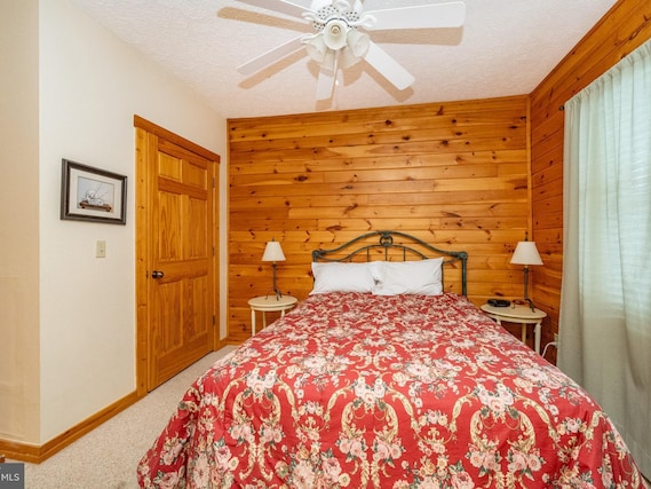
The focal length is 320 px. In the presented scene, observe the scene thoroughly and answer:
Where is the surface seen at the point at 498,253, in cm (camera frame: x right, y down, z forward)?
(171, 9, 325)

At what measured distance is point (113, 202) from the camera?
2109 millimetres

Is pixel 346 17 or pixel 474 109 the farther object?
pixel 474 109

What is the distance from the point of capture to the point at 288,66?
2565mm

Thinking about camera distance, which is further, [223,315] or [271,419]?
[223,315]

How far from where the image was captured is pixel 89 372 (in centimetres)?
195

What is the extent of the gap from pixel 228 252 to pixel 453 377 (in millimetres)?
2970

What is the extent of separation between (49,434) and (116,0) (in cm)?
251

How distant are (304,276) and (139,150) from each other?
1986 mm

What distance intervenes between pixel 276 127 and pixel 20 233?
2558mm

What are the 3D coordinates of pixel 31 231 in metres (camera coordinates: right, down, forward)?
(-1.60, -0.07, 1.66)

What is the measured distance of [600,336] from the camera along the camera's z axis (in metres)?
2.01

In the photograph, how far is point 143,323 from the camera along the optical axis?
240 centimetres

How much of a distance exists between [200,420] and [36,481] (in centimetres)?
109

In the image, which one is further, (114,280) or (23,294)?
(114,280)

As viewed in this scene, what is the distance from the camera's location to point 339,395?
1169 millimetres

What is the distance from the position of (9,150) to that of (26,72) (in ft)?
1.41

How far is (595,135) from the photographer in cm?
209

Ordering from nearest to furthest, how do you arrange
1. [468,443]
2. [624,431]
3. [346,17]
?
[468,443], [346,17], [624,431]

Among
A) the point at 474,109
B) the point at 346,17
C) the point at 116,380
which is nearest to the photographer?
the point at 346,17

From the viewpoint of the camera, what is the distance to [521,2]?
1.94 meters

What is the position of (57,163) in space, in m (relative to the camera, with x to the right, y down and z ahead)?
(-1.53, -0.46, 1.74)

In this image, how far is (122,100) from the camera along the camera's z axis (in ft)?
7.23
